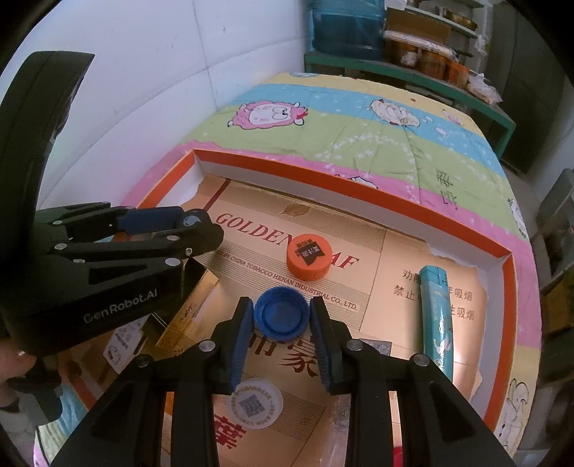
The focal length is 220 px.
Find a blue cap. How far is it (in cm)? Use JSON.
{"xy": [281, 316], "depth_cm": 12.0}
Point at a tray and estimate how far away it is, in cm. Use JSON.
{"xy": [377, 206], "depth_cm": 15.1}
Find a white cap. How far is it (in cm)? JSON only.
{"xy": [257, 404], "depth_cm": 9.4}
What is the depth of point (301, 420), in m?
0.097
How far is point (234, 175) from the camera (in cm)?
19.3
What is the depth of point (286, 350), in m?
0.118
